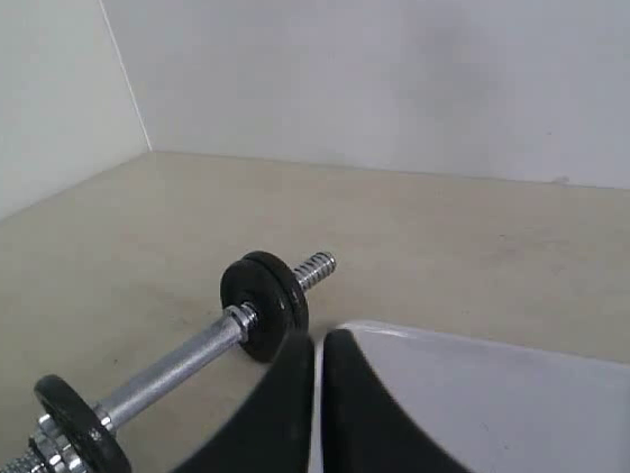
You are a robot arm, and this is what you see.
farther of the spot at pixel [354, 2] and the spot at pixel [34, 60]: The spot at pixel [34, 60].
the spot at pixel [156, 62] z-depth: 41.6 in.
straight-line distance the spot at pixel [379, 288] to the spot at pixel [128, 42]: 31.6 in.
